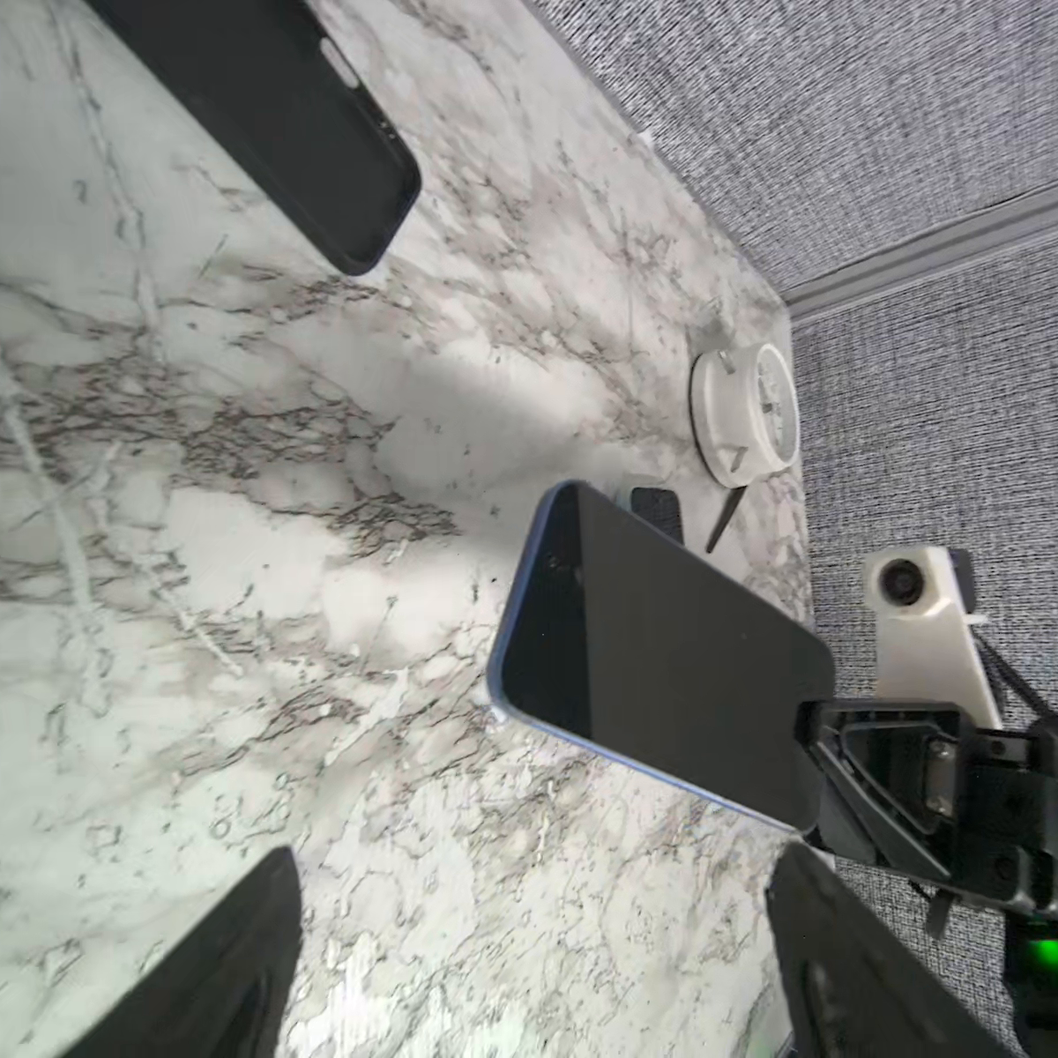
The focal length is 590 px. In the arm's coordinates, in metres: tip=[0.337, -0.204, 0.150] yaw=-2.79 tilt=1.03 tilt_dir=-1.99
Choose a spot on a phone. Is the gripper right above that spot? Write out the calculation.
Phone: pixel (646, 659)
Where the gripper would land: (526, 885)
Offset right in the picture ≈ 0.088 m
Offset up in the picture ≈ 0.034 m
Picture right, in the arm's axes = (cos(yaw), sin(yaw)) = (cos(-2.79), sin(-2.79)) = (-0.939, -0.344)
Picture up, in the arm's axes = (-sin(yaw), cos(yaw)) = (0.344, -0.939)
Move = offset right × picture right + offset up × picture up = 0.088 × (-0.939, -0.344) + 0.034 × (0.344, -0.939) = (-0.071, -0.062) m
Goal = tip + move = (0.337, -0.204) + (-0.071, -0.062) = (0.266, -0.266) m
Distance to move = √((-0.071)² + (-0.062)²) = 0.094 m
Lined up (within 0.02 m)? 0.094 ≥ 0.02, so no
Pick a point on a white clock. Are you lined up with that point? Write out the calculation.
White clock: pixel (741, 383)
Where the gripper would land: (526, 885)
Offset right in the picture ≈ 0.364 m
Offset up in the picture ≈ 0.236 m
Picture right, in the arm's axes = (cos(yaw), sin(yaw)) = (cos(-2.79), sin(-2.79)) = (-0.939, -0.344)
Picture up, in the arm's axes = (-sin(yaw), cos(yaw)) = (0.344, -0.939)
Move = offset right × picture right + offset up × picture up = 0.364 × (-0.939, -0.344) + 0.236 × (0.344, -0.939) = (-0.261, -0.347) m
Goal = tip + move = (0.337, -0.204) + (-0.261, -0.347) = (0.076, -0.551) m
Distance to move = √((-0.261)² + (-0.347)²) = 0.434 m
Lined up (within 0.02 m)? 0.434 ≥ 0.02, so no
